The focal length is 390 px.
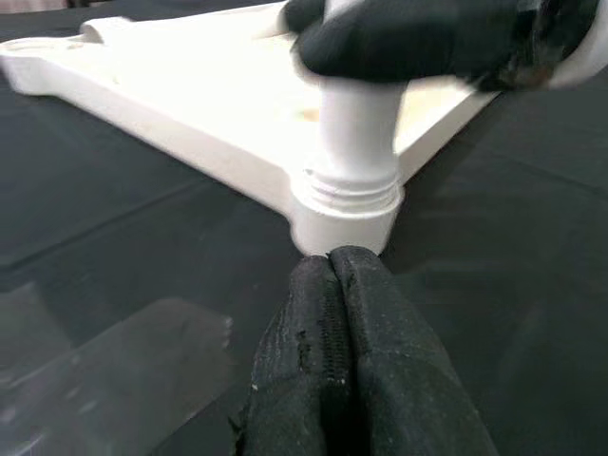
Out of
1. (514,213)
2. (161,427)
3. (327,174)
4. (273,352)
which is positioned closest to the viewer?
(273,352)

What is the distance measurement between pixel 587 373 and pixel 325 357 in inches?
6.08

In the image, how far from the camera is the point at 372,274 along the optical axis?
7.6 centimetres

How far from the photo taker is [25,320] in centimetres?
16.4

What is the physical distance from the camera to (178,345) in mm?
157

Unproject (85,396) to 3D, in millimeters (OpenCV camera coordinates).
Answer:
(-81, 62, 138)

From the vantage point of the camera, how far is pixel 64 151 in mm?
270

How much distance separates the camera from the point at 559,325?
0.177 meters

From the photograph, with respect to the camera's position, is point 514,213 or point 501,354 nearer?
point 501,354

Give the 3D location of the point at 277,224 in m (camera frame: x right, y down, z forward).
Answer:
(-0.017, -0.001, 0.219)

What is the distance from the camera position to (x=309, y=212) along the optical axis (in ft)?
0.563

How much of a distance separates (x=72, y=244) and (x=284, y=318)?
0.179 metres

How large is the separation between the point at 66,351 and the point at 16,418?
27 millimetres

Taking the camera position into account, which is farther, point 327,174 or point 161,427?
point 327,174

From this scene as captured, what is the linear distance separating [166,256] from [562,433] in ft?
0.603

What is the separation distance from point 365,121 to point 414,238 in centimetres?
9.0

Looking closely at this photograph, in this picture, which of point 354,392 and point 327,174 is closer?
point 354,392

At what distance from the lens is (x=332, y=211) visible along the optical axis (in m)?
0.174

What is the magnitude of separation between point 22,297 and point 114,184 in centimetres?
9.0

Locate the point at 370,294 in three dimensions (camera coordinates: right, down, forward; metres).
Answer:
(0.011, 0.013, 0.071)

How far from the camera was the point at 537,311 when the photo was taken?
182 mm

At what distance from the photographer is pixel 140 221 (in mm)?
215

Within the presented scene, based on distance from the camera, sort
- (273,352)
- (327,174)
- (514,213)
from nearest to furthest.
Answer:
(273,352) → (327,174) → (514,213)
